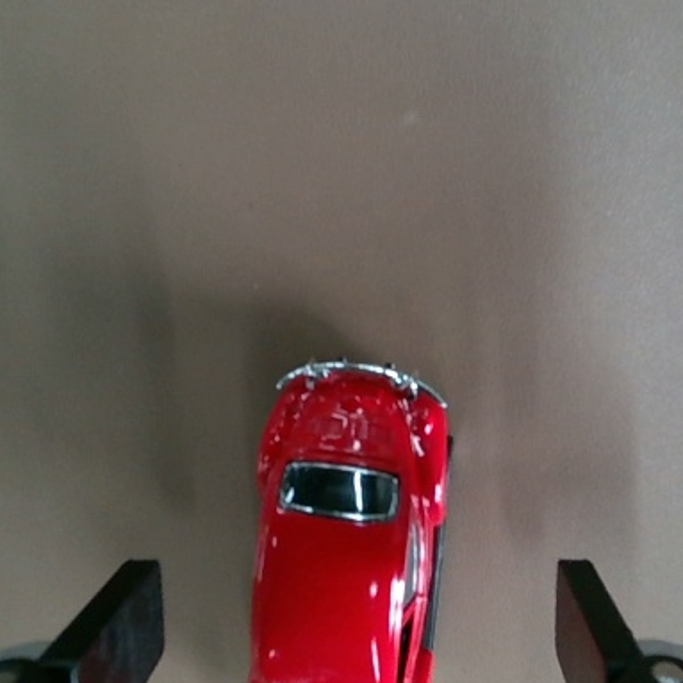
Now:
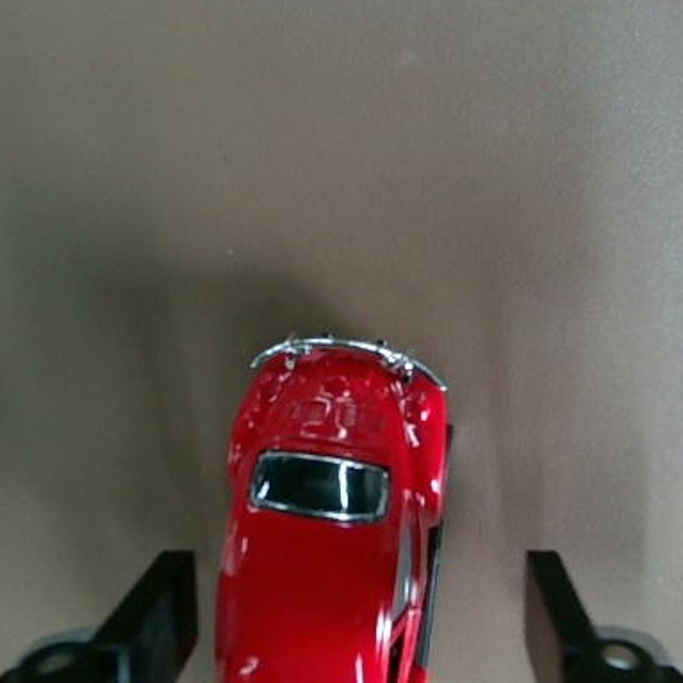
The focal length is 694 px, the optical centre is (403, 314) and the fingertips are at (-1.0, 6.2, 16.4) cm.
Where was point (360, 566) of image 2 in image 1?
[374, 559]
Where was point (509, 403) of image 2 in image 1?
[503, 412]
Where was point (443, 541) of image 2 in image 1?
[446, 537]
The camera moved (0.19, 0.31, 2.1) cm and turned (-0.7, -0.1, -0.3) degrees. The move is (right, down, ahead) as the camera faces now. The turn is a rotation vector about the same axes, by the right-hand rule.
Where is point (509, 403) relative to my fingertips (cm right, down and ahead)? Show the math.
Match in image 1: (503, 412)
Lens distortion: small
Without the rotation = (503, 412) rotated by (0.7, 0.1, 0.3) degrees = (504, 404)
Disparity in x = 504 - 509 = -5 px, too small to triangulate
Depth ≈ 14.6 cm
Right of the camera = (x - centre x) · depth / focal length = (509 - 403) · 14.6 / 694 = 2.2 cm
Down from the camera = (y - centre y) · depth / focal length = (403 - 314) · 14.6 / 694 = 1.9 cm
From the fingertips = (right, down, depth) - fingertips = (2.2, 1.9, 14.6) - (-1.0, 6.2, 16.4) = (3.2, -4.3, -1.8) cm
Between the fingers? no
